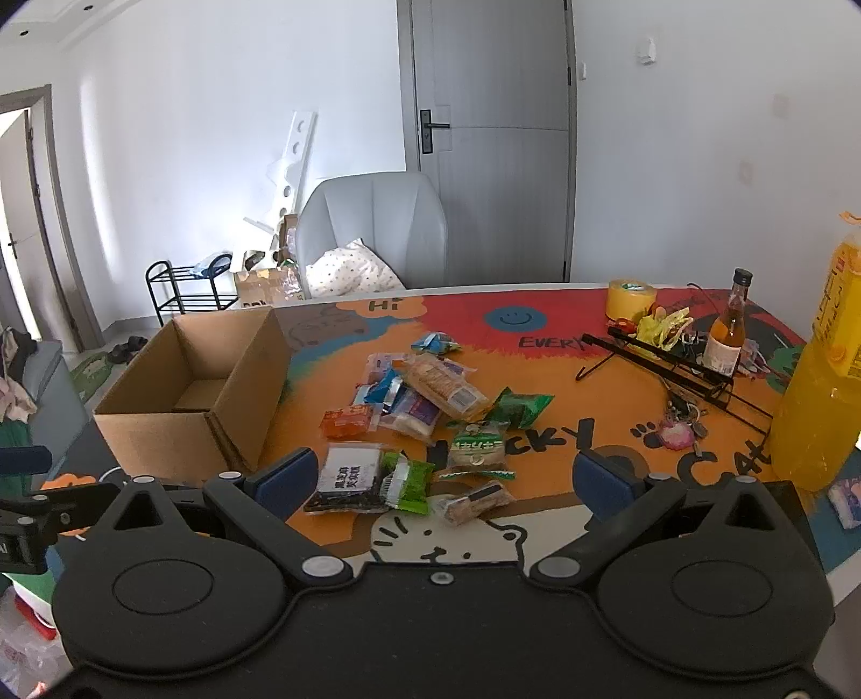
### Setting something down next to the tape roll but not between the tape roll and the green packet at pixel [404, 486], which side of the tape roll should it go, right or left?
right

### In the camera's image, would moving the tape roll straight to the right head it toward the green packet at pixel [404, 486]?
no

### Which of the tape roll or the green packet at pixel [404, 486] would a ball rolled straight from the camera at constant speed hit first, if aimed at each in turn?
the green packet

### Comparing closeness to the camera, which of these claims is accurate: the tape roll is nearer or the green packet at pixel [404, 486] is nearer?
the green packet is nearer

